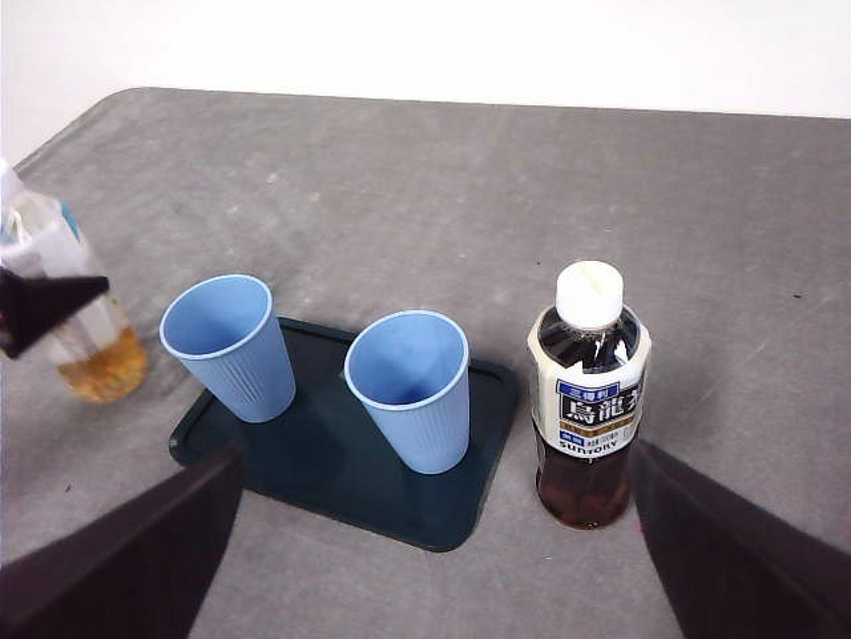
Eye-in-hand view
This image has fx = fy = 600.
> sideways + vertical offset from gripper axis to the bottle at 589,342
It's 7.3 centimetres to the right and 4.4 centimetres down.
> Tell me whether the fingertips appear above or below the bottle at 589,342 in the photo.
In the photo, the fingertips are below the bottle at 589,342.
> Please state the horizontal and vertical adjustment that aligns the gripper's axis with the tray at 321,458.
To center the tray at 321,458 on the tool axis, the gripper moves 9.0 centimetres to the left and 20.1 centimetres down.
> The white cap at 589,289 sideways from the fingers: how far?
My estimate is 7.0 centimetres to the right.
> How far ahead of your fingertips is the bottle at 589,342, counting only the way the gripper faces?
16.1 centimetres or so.
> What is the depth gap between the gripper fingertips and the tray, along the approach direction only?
Roughly 29.5 centimetres.
